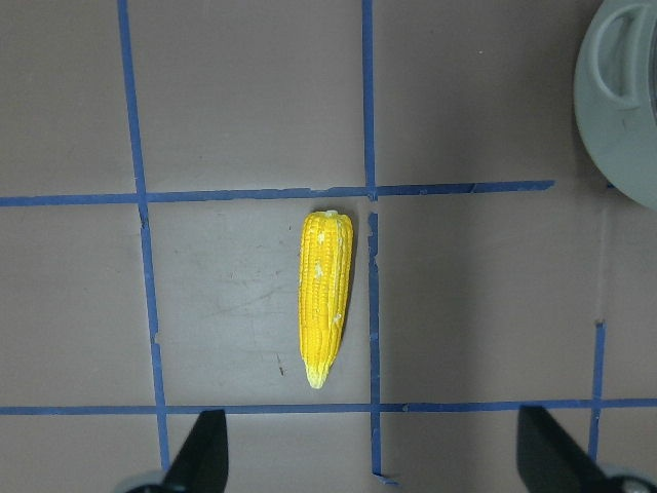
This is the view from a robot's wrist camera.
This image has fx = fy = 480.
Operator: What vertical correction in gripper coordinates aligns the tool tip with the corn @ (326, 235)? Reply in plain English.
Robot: It's 3.7 cm up.
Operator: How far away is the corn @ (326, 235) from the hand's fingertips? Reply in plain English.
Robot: It's 29.2 cm.
